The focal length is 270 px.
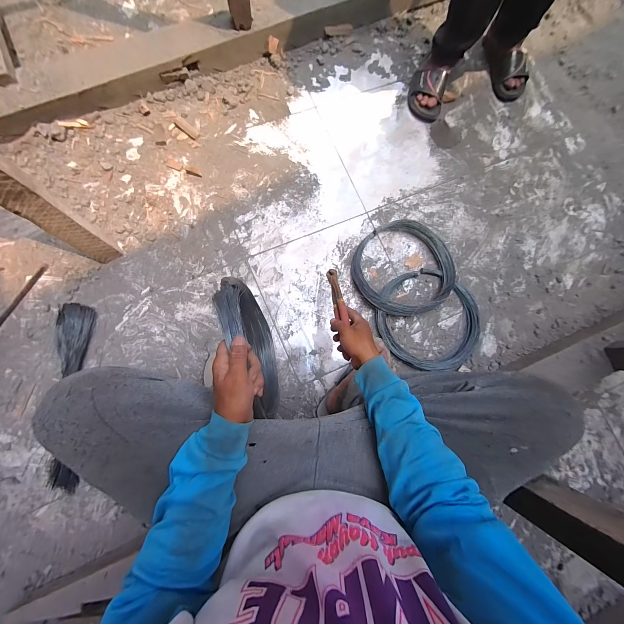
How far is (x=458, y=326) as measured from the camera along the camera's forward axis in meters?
0.785

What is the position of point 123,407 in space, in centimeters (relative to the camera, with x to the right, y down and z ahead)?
(-22.7, 11.4, 31.9)

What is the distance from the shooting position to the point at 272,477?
40.6 cm

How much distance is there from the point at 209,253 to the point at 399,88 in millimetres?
819

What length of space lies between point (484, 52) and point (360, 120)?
502mm

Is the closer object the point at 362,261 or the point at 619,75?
the point at 362,261

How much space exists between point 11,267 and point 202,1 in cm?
100.5

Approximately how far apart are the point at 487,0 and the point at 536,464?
1.024 meters

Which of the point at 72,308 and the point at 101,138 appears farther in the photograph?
the point at 101,138

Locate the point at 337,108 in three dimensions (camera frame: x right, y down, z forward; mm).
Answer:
(82, -657, 858)

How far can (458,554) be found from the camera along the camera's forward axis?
0.908ft

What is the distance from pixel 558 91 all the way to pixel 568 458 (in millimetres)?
1212

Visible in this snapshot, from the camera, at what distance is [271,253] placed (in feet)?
2.555

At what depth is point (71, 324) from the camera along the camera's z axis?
65.8 centimetres

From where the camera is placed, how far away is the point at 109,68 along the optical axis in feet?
2.582

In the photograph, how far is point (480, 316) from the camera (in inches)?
30.94

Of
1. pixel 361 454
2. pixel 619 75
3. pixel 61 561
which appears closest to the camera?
pixel 361 454

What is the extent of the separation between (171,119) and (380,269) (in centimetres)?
77.2

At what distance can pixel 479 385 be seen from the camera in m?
0.415

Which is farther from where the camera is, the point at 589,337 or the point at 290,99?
the point at 290,99

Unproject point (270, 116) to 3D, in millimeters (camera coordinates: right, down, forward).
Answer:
(-132, -615, 835)

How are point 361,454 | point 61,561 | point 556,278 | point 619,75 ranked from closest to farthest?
1. point 361,454
2. point 61,561
3. point 556,278
4. point 619,75

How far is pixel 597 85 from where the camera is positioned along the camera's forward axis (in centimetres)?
96.4
